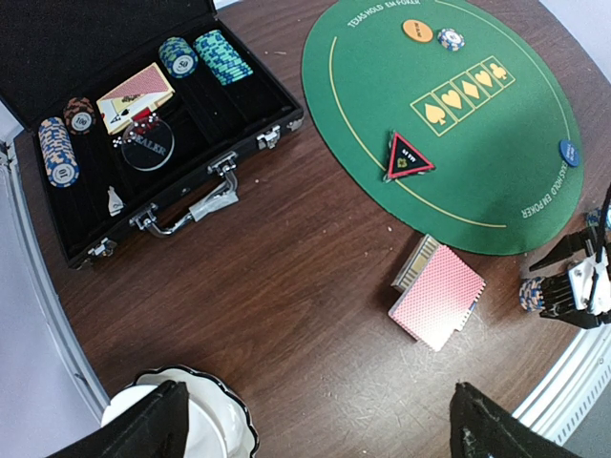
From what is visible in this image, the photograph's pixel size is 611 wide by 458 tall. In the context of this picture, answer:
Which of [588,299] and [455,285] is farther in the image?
[455,285]

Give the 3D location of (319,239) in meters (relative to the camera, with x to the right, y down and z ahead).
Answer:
(0.006, 0.001, 0.334)

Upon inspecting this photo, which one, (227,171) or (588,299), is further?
(227,171)

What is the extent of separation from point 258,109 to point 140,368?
307 millimetres

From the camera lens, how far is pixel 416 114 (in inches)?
14.79

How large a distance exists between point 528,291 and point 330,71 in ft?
1.217

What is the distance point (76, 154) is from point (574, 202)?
2.270 ft

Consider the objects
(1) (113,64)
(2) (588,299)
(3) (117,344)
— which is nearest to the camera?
(2) (588,299)

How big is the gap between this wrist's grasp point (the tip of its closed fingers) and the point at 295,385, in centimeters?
23.0

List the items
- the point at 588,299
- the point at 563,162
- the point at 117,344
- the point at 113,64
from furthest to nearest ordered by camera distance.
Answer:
the point at 563,162 → the point at 113,64 → the point at 117,344 → the point at 588,299

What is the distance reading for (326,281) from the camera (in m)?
0.326

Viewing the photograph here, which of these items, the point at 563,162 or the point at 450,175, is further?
the point at 563,162

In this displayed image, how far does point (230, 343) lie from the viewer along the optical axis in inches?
11.99

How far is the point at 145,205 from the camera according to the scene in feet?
0.921

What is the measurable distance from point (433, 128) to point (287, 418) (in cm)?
37.9

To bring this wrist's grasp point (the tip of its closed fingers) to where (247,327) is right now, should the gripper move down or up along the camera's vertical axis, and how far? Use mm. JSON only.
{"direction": "down", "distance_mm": 36}

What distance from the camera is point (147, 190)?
0.924 feet

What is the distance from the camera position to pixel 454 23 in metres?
0.428

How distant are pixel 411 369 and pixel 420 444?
0.093 m

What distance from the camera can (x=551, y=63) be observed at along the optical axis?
44.7 cm

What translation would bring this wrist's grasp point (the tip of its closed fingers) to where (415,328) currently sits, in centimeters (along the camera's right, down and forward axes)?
(9.6, 3.3, 19.6)

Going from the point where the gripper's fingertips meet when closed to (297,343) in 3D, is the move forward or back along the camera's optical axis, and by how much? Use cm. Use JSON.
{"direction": "forward", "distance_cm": 21.8}

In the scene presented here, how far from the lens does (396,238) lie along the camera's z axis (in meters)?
0.342

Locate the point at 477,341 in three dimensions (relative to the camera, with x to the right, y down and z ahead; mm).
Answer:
(190, 119, 327)

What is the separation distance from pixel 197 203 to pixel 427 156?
270 millimetres

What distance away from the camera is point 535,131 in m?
0.397

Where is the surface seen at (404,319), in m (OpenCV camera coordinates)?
(0.086, 0.076, 0.290)
